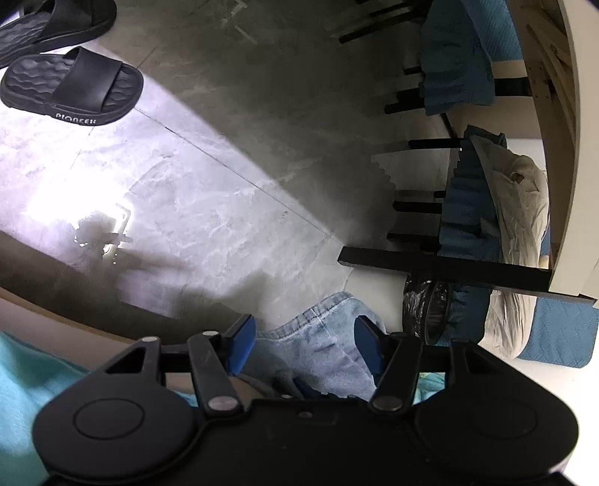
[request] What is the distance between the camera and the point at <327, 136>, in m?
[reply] Maybe 0.691 metres.
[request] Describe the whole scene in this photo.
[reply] A black gripper with blue fingertips is in front of a piece of light blue denim on a grey floor. A pair of black slide sandals lies at the upper left, and chairs with blue covers stand beside a table on the right, one with beige cloth on it. Teal fabric is at the lower left, and a bright light reflects off the floor.
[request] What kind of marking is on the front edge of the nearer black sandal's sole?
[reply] Light-coloured lettering
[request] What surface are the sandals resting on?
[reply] They are resting on a shiny grey tiled floor.
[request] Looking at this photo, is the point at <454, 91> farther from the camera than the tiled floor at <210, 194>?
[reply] Yes
